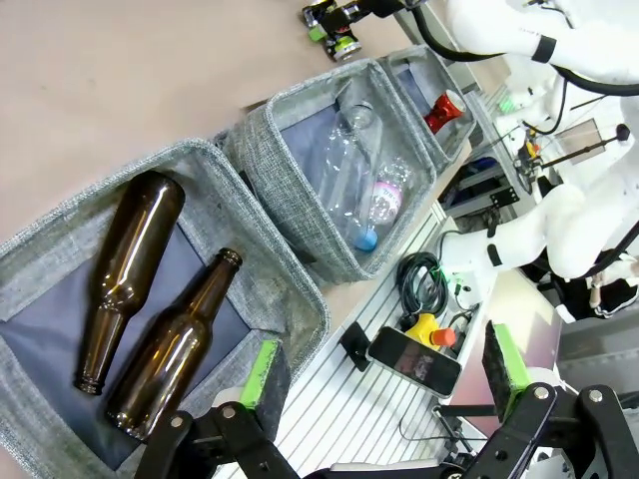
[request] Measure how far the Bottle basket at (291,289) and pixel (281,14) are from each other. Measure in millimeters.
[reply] 480
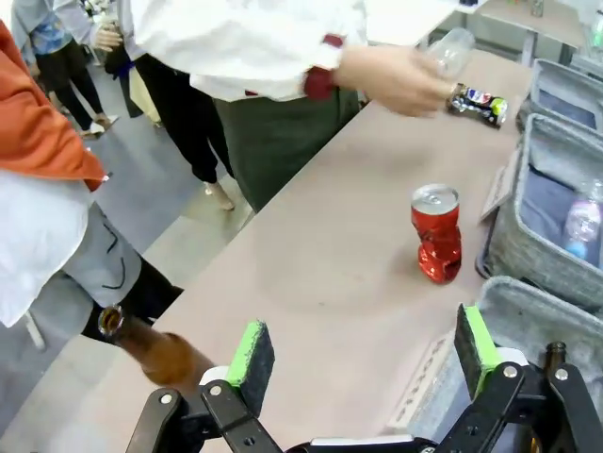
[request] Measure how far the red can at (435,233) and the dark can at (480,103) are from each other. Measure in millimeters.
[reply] 397
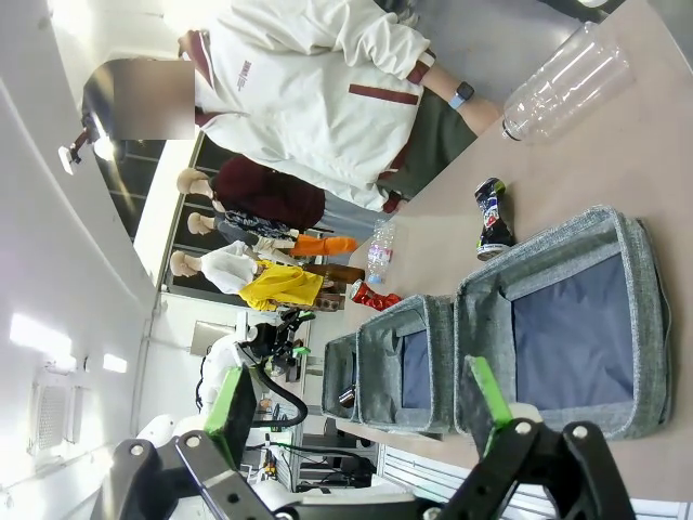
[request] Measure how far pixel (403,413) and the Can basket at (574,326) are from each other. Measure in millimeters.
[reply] 456
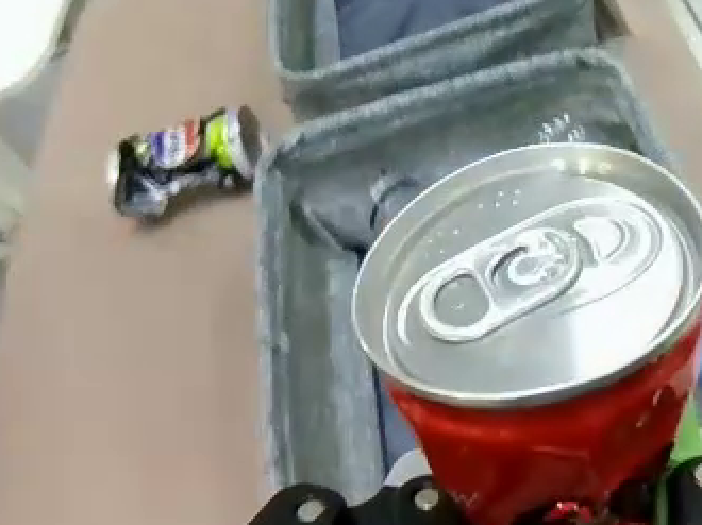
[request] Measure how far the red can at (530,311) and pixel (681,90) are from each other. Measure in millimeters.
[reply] 446
